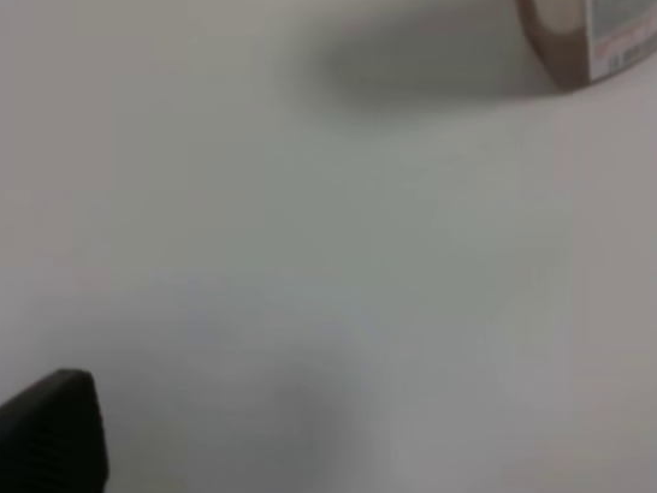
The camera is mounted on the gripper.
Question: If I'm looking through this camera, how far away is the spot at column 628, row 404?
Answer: 24.7 centimeters.

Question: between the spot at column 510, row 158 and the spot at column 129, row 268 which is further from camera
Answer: The spot at column 129, row 268.

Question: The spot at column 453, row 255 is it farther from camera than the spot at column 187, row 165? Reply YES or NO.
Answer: NO.

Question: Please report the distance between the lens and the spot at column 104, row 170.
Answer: 34.3 centimeters.

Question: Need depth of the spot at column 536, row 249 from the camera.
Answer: 26.8 centimeters.

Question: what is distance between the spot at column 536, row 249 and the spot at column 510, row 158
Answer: 3.7 centimeters.

